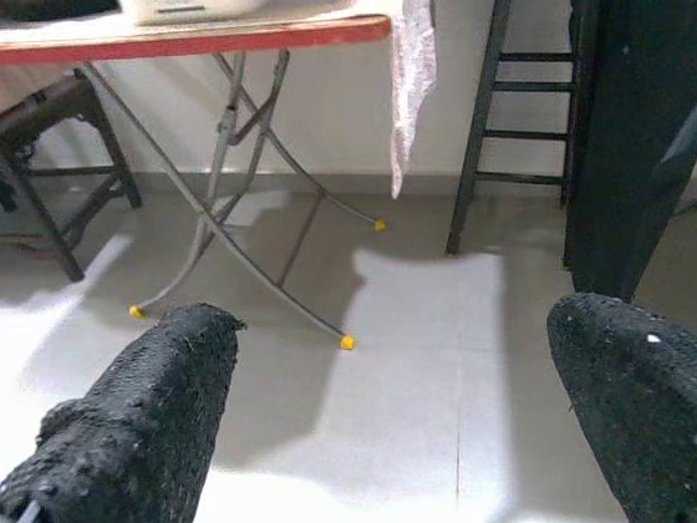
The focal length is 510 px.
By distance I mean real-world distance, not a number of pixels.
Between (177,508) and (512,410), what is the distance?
1.014 m

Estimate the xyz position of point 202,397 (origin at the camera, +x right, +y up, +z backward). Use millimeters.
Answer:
(-23, -21, -79)

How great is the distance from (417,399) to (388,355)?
4.93 inches

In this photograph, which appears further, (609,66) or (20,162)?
(20,162)

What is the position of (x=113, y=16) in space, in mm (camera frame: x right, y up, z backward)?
(-303, 316, -674)

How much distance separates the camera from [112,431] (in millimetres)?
61

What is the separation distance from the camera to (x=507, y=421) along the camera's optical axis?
97.0 cm

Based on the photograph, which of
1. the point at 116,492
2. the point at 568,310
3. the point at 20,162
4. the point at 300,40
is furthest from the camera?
the point at 20,162

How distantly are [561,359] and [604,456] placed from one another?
0.067ft

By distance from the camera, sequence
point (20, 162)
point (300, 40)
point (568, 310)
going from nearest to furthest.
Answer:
point (568, 310)
point (300, 40)
point (20, 162)

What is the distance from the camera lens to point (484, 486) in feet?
2.893

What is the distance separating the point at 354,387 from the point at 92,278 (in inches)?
31.71

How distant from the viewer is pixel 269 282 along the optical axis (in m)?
1.086

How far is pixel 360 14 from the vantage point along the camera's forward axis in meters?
0.544

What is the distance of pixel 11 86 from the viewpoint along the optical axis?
1046 millimetres

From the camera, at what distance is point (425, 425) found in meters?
0.978

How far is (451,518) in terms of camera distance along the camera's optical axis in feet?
2.772

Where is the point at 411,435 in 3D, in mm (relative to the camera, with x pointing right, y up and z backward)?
(121, -333, -964)

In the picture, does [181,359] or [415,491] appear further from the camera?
[415,491]

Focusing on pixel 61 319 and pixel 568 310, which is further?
pixel 61 319

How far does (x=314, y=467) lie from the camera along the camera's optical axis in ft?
3.049

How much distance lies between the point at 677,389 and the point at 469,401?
1000 mm

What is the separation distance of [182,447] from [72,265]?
4.774 feet
